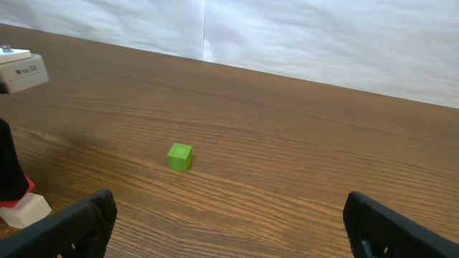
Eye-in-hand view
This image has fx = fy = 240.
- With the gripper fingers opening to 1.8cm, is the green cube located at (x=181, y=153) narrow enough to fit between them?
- no
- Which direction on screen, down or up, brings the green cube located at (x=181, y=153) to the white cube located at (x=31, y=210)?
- down
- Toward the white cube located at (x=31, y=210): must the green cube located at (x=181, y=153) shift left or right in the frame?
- left
